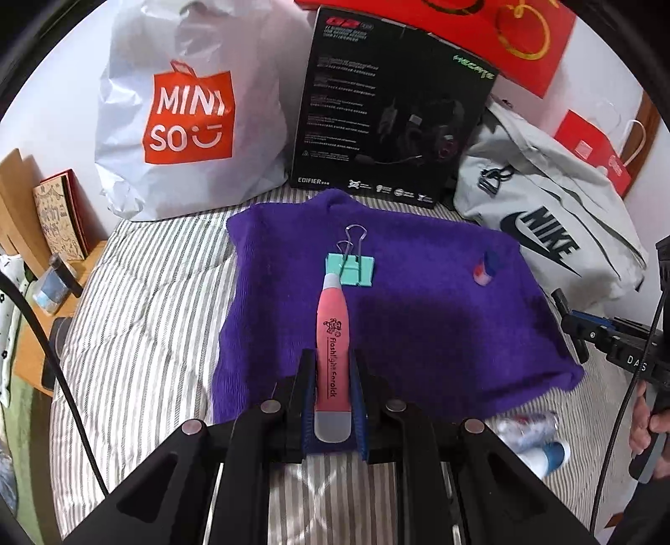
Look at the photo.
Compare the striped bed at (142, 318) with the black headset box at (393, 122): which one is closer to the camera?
The striped bed
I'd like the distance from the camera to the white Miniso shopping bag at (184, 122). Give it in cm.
14.8 cm
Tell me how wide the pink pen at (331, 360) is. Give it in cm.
1.5 cm
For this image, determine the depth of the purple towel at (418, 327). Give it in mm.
221 mm
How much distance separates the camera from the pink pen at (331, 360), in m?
0.116 m
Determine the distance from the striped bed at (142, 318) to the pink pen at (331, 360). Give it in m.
0.183 m
